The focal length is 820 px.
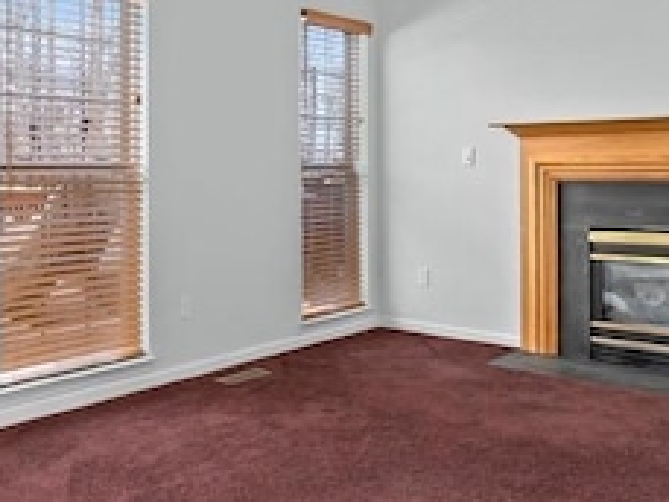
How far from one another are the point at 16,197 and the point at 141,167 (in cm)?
73

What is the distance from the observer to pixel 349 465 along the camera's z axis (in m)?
3.28

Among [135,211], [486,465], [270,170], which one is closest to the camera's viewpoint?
[486,465]

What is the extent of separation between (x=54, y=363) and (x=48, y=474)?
86 centimetres

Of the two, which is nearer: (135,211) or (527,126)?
(135,211)

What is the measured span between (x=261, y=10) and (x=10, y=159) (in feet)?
6.31

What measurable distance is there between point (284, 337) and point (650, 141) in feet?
7.69

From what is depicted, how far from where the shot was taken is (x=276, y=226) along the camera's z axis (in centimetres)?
501

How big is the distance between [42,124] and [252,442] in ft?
5.62

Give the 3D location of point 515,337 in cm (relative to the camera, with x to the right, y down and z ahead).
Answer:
(108, 51, 545)

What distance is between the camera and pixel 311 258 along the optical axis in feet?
17.9

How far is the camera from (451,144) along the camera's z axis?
558cm

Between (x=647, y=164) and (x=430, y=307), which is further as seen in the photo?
(x=430, y=307)

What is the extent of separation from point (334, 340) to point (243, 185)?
4.30ft

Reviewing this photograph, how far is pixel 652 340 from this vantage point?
16.4ft

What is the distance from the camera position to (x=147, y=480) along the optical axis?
3.04 meters

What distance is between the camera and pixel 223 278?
4.64m

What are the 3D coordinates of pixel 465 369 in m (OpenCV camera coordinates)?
(0.69, 0.64, 4.86)

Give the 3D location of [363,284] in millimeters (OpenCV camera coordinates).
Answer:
(162, 216, 5911)

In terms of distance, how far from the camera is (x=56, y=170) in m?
3.72

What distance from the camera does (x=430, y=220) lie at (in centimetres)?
570

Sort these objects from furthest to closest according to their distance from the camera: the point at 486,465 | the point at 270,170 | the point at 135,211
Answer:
the point at 270,170
the point at 135,211
the point at 486,465

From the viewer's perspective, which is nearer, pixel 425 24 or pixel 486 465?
pixel 486 465
